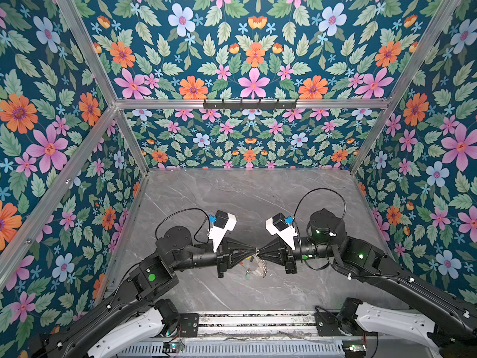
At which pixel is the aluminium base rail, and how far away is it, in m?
(283, 334), 0.743 m
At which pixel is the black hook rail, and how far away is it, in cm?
(240, 104), 93.9 cm
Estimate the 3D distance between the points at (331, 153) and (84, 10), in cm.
118.3
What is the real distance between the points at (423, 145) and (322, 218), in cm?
62.7
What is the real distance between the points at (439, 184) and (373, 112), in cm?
42.6
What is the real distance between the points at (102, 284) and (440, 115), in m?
1.40
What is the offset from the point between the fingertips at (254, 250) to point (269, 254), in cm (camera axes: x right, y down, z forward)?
4.1, 2.1, 3.4
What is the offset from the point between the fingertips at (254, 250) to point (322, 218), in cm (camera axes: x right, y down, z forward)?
14.8, -8.8, -5.9
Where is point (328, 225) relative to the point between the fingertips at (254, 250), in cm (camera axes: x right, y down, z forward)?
15.4, -7.6, -8.1
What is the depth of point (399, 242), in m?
0.94
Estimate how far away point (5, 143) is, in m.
0.54
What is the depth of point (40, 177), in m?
0.63
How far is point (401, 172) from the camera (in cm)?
92.0
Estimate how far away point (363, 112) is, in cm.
99.8
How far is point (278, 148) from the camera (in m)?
1.17
